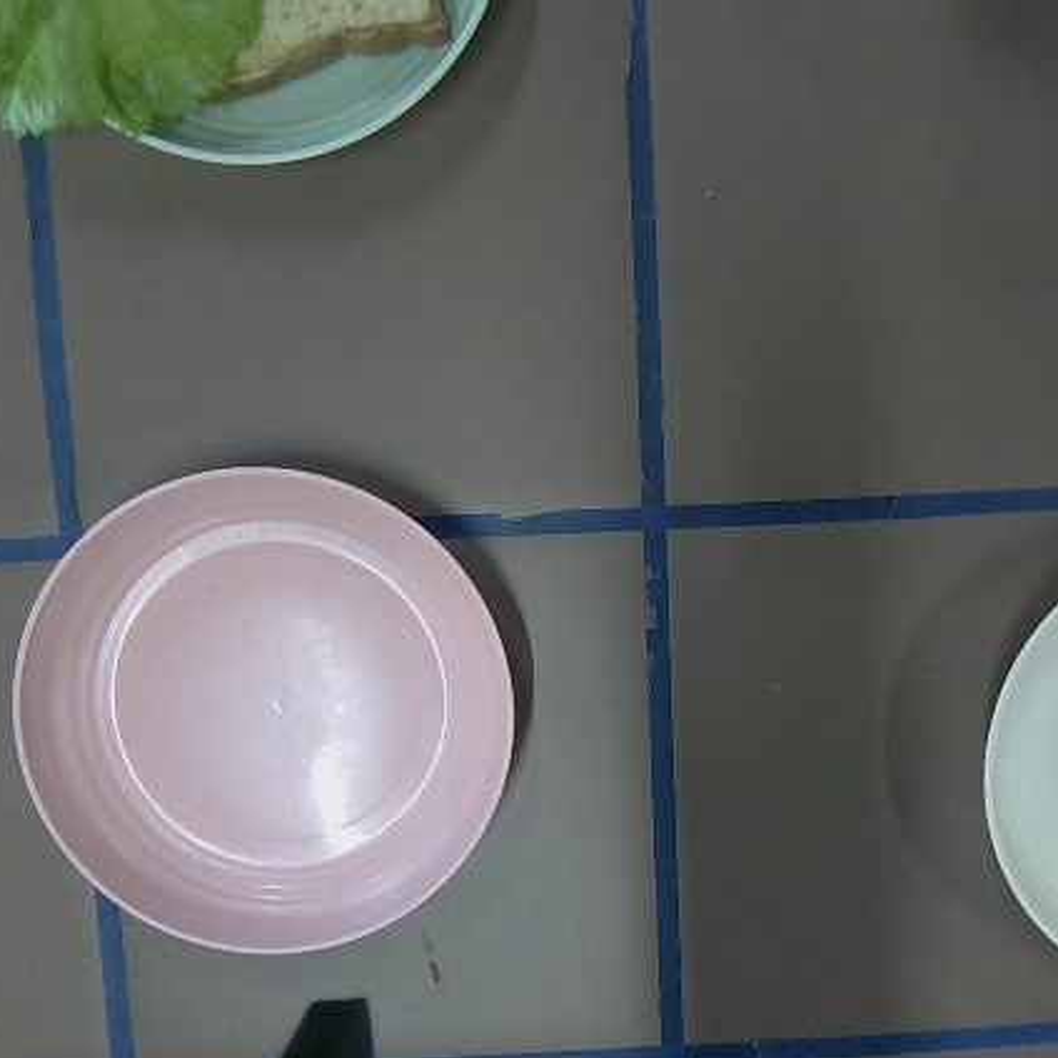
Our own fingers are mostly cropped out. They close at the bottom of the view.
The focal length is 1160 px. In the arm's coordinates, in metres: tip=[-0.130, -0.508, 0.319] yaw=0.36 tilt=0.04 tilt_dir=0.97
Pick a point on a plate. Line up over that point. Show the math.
Plate: at (263, 709)
Where the gripper would land: (635, 667)
Gap right in the image ≈ -0.160 m
Gap up in the image ≈ -0.014 m
Image right, in the arm's axes = (cos(yaw), sin(yaw)) = (cos(0.36), sin(0.36)) = (0.936, 0.352)
Image up, in the arm's axes = (-sin(yaw), cos(yaw)) = (-0.352, 0.936)
Move = gap right × image right + gap up × image up = -0.160 × (0.936, 0.352) + (-0.014) × (-0.352, 0.936) = (-0.145, -0.069) m
Goal = tip + move = (-0.130, -0.508) + (-0.145, -0.069) = (-0.275, -0.577) m
Distance to move = √((-0.145)² + (-0.069)²) = 0.161 m
Lined up to begin with (within 0.02 m)? 0.161 ≥ 0.02, so no
